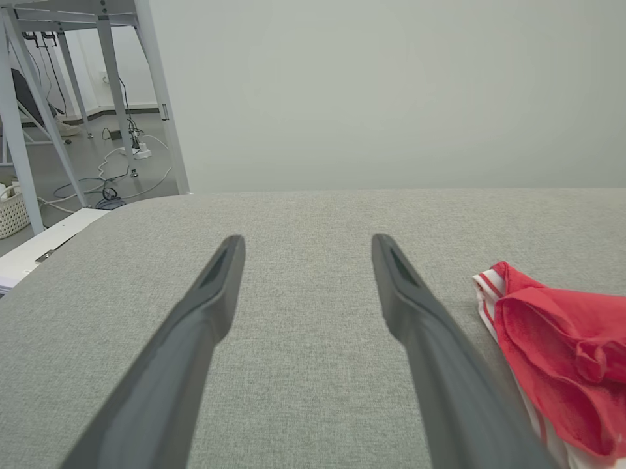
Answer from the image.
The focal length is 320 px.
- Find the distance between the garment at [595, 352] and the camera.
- 18.9 cm
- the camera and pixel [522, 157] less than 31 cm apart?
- No
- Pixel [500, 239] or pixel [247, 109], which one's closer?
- Pixel [500, 239]
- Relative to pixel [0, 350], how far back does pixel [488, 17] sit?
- 31.4 cm
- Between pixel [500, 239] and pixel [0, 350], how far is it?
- 49.8 cm
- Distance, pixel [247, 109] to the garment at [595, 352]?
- 66.0 cm
